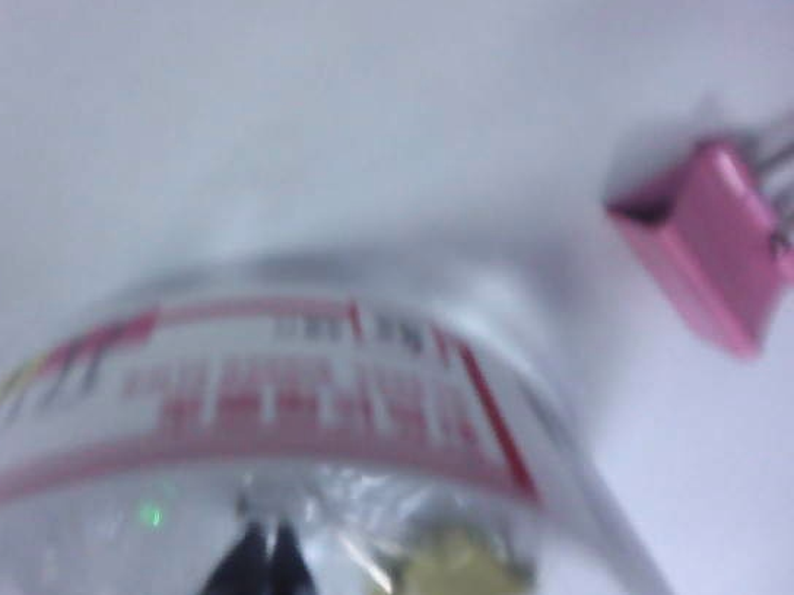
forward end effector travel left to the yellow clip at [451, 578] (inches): 0.5
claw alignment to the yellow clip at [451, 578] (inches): right: 1.2; down: 1.0
